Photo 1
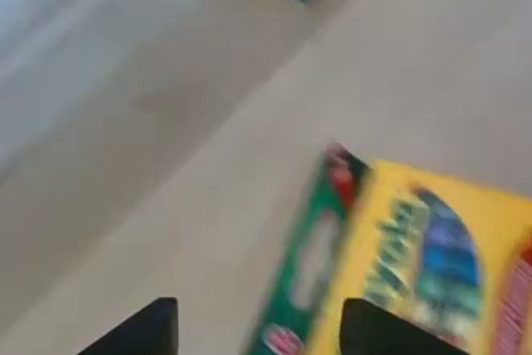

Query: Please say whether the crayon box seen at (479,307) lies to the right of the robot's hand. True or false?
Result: True
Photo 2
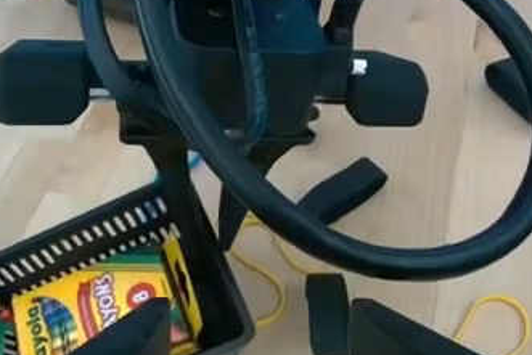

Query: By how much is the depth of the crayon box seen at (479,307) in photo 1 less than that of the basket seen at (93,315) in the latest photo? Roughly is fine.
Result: 170 millimeters
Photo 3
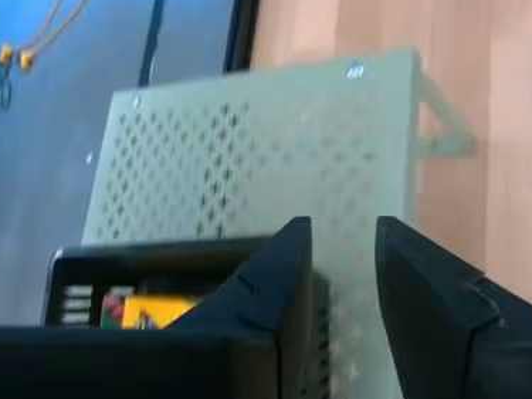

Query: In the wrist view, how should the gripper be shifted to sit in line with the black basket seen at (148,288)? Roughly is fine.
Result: 91 millimeters to the left, then 93 millimeters down
